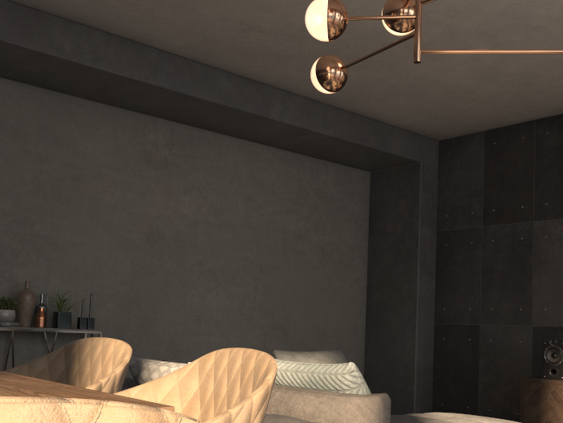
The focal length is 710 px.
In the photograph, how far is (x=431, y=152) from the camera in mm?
7891

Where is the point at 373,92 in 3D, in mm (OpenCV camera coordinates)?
(832, -1067, 6550)

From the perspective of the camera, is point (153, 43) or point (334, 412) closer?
point (334, 412)

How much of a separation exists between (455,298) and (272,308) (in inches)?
77.8

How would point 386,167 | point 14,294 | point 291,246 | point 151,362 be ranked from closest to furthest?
point 151,362
point 14,294
point 291,246
point 386,167

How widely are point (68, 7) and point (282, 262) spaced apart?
332cm

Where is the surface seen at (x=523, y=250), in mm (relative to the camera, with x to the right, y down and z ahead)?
(2385, 390, 6985)

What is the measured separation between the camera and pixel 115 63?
18.0ft

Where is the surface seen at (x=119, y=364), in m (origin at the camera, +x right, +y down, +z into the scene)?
(-0.44, 0.41, 1.89)

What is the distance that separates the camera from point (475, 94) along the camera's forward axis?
648 centimetres

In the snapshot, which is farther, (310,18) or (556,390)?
(556,390)

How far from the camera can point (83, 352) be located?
2.06m

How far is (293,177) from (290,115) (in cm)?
108

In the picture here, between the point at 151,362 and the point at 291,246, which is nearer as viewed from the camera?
the point at 151,362

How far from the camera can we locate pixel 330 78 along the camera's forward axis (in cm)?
360

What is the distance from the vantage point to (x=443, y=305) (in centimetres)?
761

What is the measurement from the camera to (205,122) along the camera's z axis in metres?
6.63

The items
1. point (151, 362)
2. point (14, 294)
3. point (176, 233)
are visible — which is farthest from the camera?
point (176, 233)

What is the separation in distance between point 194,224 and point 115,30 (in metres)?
1.97

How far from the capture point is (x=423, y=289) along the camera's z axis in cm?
760

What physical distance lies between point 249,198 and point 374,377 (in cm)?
251

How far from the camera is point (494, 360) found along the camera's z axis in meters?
7.03

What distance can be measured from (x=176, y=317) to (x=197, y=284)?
1.25ft
